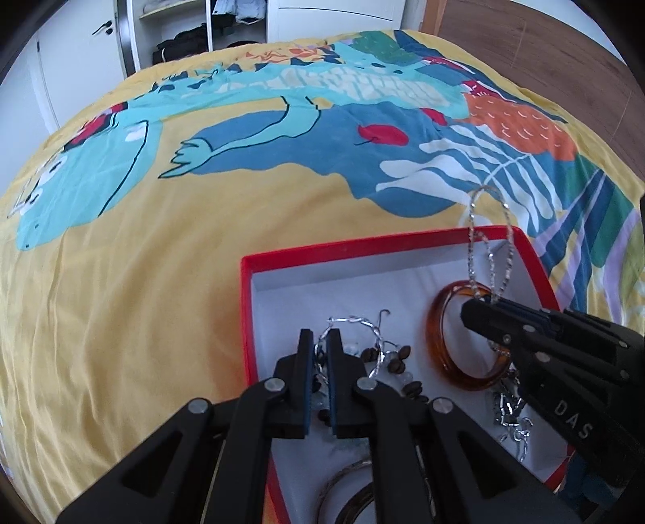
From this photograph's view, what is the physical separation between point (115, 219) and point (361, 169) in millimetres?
233

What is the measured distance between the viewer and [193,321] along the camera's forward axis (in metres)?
0.132

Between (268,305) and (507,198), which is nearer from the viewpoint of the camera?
(268,305)

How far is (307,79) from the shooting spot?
343mm

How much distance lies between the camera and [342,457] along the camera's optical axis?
10.2 centimetres

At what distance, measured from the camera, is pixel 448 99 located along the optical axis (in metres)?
0.361

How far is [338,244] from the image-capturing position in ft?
0.406

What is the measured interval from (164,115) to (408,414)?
0.451 meters

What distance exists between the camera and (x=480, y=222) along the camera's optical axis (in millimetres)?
184

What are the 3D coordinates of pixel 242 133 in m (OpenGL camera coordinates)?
(-0.084, 0.152, -0.233)

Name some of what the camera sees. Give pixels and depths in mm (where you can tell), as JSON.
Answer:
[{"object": "twisted silver hoop earring", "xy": [355, 335]}, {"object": "red box", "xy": [246, 323], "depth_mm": 103}, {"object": "yellow printed bedspread", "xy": [121, 282], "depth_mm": 139}, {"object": "amber bangle", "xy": [456, 343]}]

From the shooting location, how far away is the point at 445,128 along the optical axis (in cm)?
28.5

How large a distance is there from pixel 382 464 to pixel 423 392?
9.2 centimetres

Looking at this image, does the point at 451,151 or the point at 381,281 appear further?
the point at 451,151

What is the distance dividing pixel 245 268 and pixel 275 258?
0.016m

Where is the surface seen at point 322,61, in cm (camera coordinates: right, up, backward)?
(0.7, 50.9, -43.8)

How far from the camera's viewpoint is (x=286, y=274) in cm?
13.2

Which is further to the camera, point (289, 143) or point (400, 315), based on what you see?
point (289, 143)
